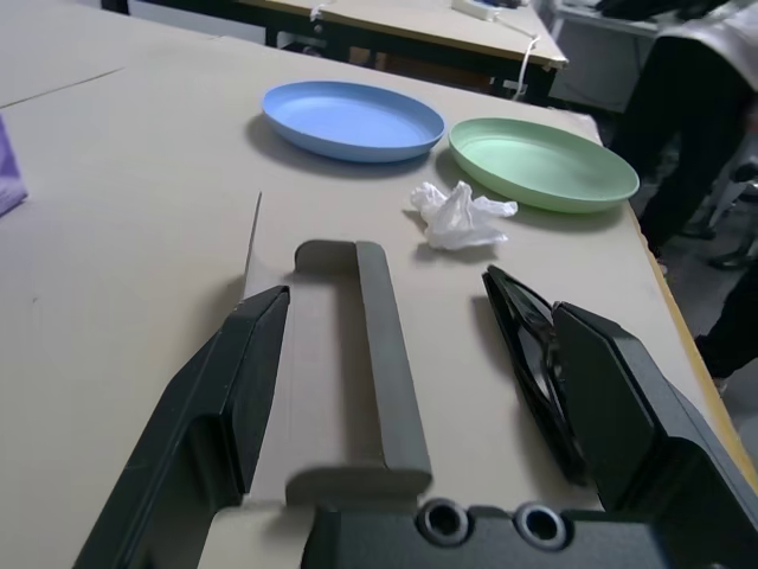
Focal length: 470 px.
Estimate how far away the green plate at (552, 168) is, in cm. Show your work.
True size ≈ 18.8 cm
Edge pixels: (450, 143), (636, 190)
Size in the image = √((636 − 450)² + (190 − 143)²) = 192 px
Distance = focal length × true size / size in the image = 470 × 18.8 / 192 = 46.0 cm
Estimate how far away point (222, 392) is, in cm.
8.2
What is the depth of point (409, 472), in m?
0.186
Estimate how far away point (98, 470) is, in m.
0.189
